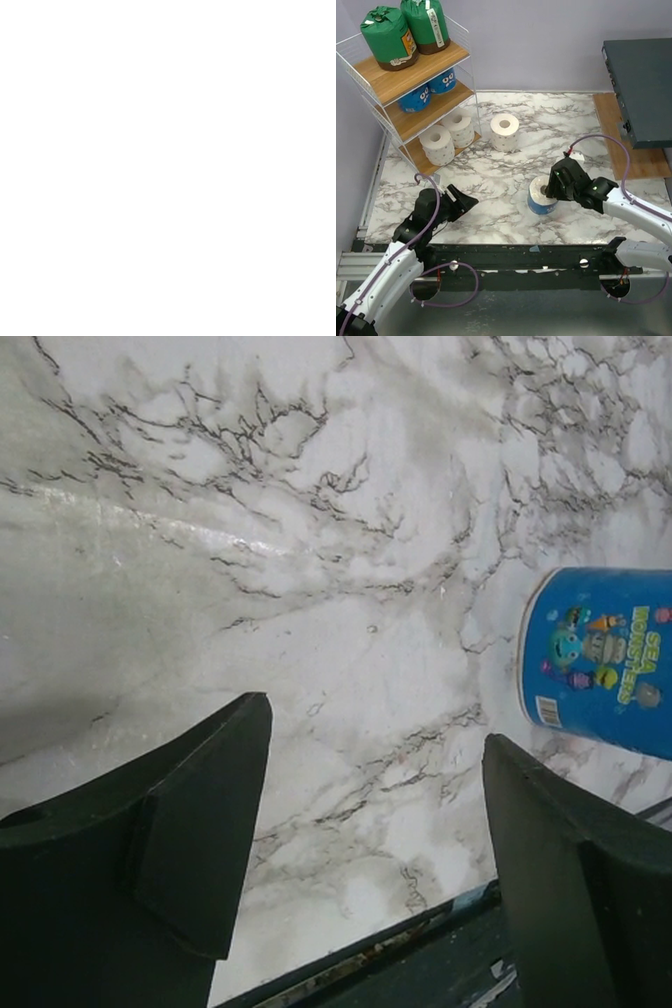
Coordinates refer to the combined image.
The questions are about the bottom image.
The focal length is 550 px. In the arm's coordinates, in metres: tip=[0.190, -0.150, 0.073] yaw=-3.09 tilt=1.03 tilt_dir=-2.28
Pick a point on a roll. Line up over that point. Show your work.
Roll: pixel (627, 664)
Going straight down, the gripper lands at: (234, 707)
Gap right in the image ≈ 0.195 m
Gap up in the image ≈ -0.004 m
Image right, in the arm's axes = (cos(yaw), sin(yaw)) = (cos(-3.09), sin(-3.09)) = (-0.999, -0.052)
Image up, in the arm's axes = (-sin(yaw), cos(yaw)) = (0.052, -0.999)
Move = gap right × image right + gap up × image up = 0.195 × (-0.999, -0.052) + (-0.004) × (0.052, -0.999) = (-0.195, -0.006) m
Goal = tip + move = (0.190, -0.150) + (-0.195, -0.006) = (-0.005, -0.156) m
Distance to move = √((-0.195)² + (-0.006)²) = 0.195 m
Lined up before the move (within 0.02 m)? 0.195 ≥ 0.02, so no
